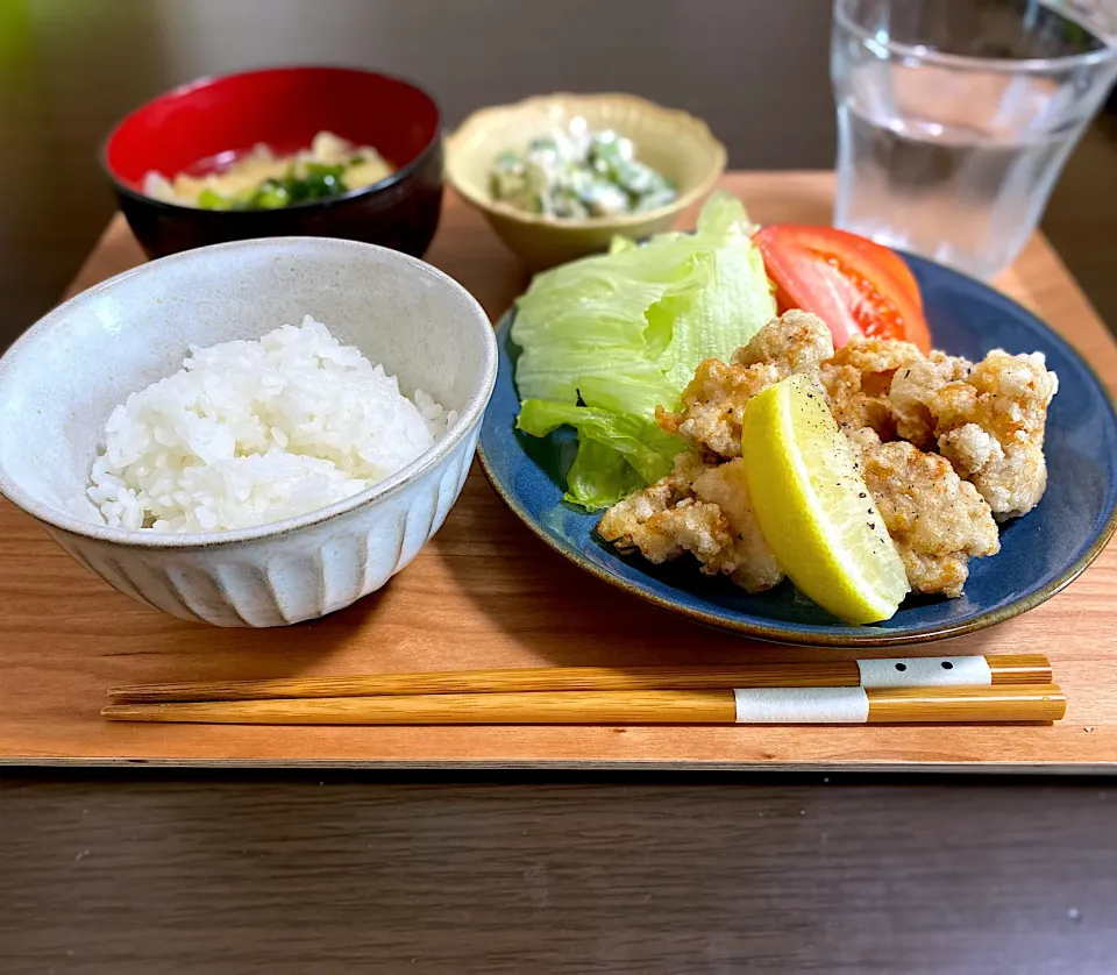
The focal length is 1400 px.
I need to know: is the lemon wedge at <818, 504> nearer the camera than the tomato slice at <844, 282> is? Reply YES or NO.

YES

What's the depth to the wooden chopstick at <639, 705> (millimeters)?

329 mm

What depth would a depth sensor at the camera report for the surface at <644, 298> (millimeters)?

405 mm

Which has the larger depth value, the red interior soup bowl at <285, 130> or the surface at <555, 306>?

the red interior soup bowl at <285, 130>

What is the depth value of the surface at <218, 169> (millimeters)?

490 mm

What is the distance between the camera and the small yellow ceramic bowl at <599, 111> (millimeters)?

511 mm

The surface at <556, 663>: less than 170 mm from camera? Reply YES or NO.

NO

